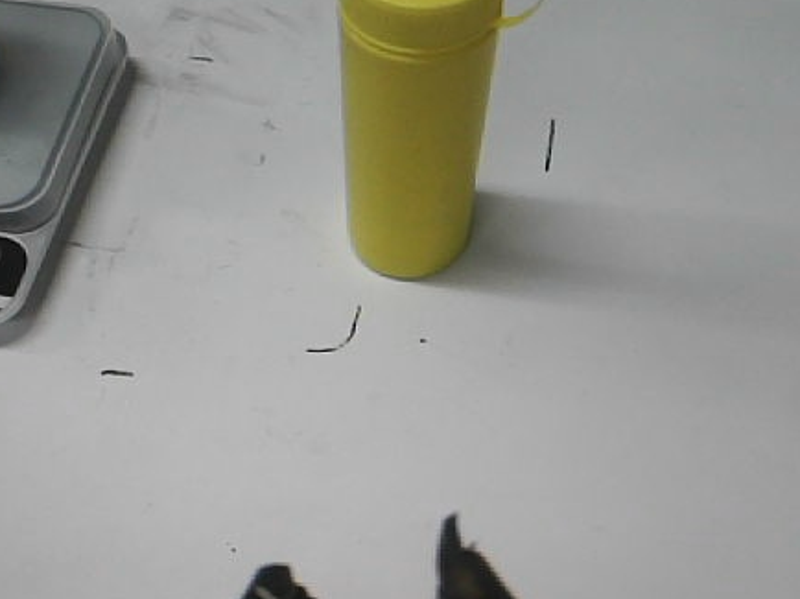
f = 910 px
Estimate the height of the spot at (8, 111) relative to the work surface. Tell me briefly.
It's 0.038m up.
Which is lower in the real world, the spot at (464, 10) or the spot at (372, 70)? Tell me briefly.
It's the spot at (372, 70).
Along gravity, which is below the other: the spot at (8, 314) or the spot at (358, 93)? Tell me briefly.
It's the spot at (8, 314).
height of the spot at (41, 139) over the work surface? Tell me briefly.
It's 0.037m up.
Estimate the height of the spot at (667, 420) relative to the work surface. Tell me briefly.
It's 0.000m up.
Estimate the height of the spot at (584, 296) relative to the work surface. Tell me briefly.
It's 0.000m up.
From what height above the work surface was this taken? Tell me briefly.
The camera is at 0.372m.
